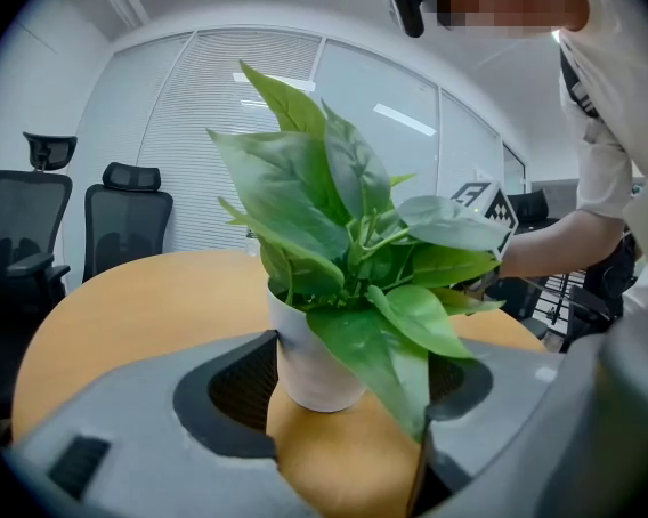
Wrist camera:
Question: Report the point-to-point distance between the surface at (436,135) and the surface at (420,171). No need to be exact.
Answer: 43 centimeters

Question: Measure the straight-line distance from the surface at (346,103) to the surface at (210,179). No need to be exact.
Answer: 103 centimeters

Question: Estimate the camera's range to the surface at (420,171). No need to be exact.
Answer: 111 centimeters

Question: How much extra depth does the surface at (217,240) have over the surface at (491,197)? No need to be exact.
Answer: 85 centimeters

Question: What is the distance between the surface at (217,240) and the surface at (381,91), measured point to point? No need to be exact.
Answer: 159 centimeters

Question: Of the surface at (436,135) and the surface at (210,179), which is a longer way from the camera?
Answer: the surface at (436,135)

